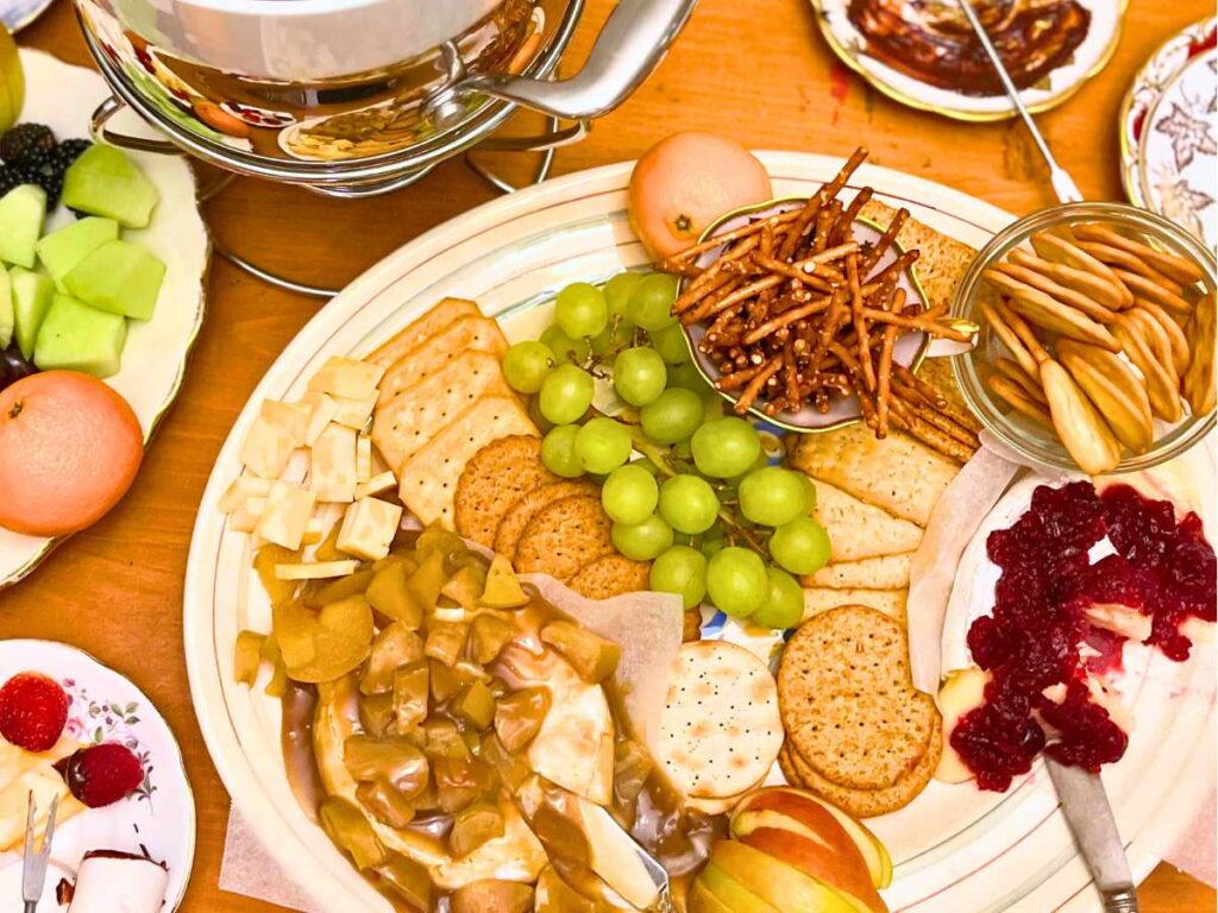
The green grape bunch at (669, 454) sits 66.7 cm from the camera.
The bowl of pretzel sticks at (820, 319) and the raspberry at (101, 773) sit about 32.9 cm from each other.
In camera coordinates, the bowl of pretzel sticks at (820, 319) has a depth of 62.6 cm.
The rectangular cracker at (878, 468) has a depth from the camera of 66.8 cm.
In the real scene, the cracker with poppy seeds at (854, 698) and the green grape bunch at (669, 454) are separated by 12.4 cm, point to point.
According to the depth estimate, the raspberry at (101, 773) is 63.2 cm from the camera.
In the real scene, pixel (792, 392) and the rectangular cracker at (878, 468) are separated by 7.1 cm, point to point.
